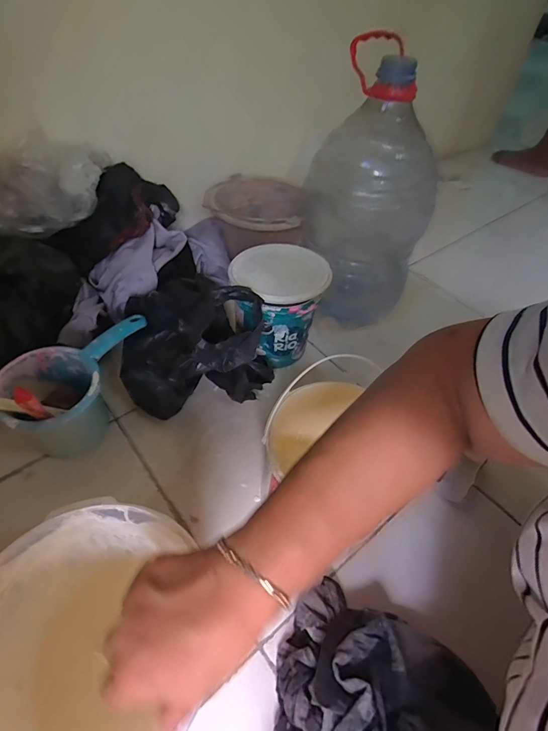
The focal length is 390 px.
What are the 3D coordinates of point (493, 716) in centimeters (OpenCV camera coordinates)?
(21.5, 34.3, 37.7)

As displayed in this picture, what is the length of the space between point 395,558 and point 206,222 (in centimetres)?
83.9

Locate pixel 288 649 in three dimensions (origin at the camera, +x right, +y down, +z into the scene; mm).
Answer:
(17, 327, 444)

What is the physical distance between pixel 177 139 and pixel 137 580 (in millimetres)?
1293

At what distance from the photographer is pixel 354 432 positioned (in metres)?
0.267

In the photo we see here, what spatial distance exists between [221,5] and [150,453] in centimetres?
103.3

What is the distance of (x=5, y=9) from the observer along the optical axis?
0.998 meters

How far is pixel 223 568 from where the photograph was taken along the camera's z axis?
24.2cm

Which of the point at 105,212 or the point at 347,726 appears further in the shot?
the point at 105,212

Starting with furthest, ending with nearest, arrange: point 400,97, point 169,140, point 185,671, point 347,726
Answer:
point 169,140, point 400,97, point 347,726, point 185,671

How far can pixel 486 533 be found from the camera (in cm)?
55.5

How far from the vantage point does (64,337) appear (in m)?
0.650

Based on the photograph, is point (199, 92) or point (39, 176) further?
point (199, 92)

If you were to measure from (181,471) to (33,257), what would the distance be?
0.417 m

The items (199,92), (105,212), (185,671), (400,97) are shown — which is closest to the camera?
(185,671)

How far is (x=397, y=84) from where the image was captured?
0.580 meters

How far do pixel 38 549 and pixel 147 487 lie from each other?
209 millimetres

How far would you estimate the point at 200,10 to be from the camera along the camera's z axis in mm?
946

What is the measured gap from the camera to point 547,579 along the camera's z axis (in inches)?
9.64

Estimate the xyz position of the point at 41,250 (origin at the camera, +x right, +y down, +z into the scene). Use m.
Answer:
(-0.391, -0.194, 0.647)

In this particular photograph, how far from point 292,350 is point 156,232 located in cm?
34.5

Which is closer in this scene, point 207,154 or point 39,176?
point 39,176

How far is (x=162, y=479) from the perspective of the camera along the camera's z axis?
1.900ft
